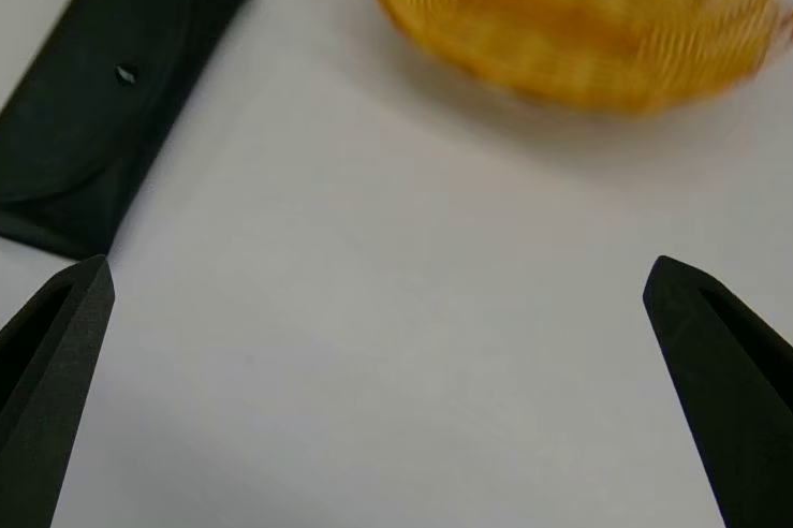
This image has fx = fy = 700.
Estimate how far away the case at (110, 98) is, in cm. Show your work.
Actual size ~ 7.1 cm
Edges: (37, 54), (168, 133)
Size in the image = sqrt((168 - 37)**2 + (133 - 54)**2) = 153 px
Depth = focal length * actual size / size in the image = 700 * 7.1 / 153 = 32.5 cm
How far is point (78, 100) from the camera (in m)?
0.32
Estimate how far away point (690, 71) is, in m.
0.28
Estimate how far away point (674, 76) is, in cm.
28.3
